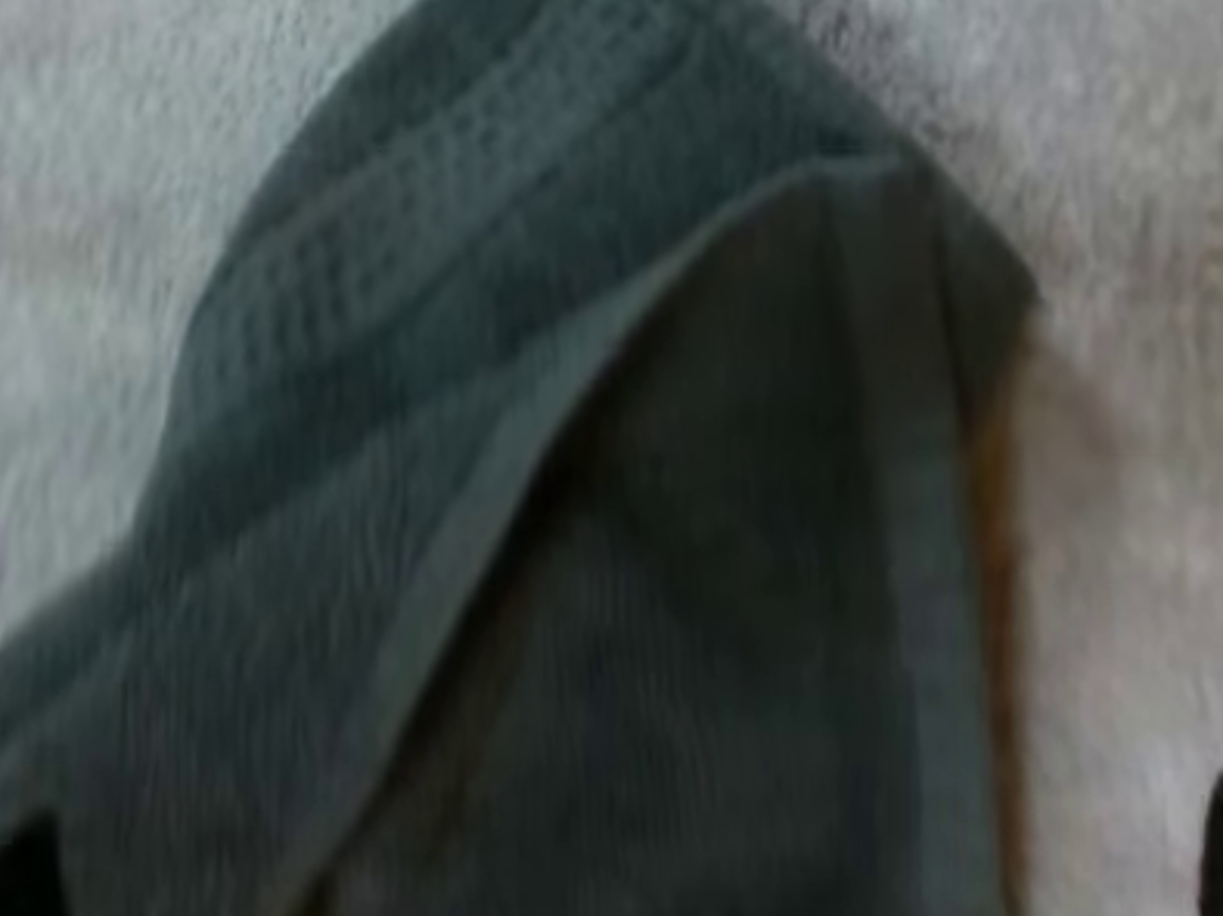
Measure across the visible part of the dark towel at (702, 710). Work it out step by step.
Physical span: about 17.1 cm
Edges: (178, 363), (1001, 908)
Span in pixels = sqrt((1001 - 178)^2 + (908 - 363)^2) = 987 px
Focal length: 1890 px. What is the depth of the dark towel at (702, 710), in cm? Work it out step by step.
Depth = focal length * physical span / span in pixels = 1890 * 17.1 / 987 = 32.7 cm
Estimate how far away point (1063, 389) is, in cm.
30.8
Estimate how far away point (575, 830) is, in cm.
31.8
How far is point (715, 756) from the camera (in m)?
0.31
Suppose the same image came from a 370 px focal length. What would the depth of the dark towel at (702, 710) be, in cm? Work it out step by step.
Depth = focal length * physical span / span in pixels = 370 * 17.1 / 987 = 6.4 cm
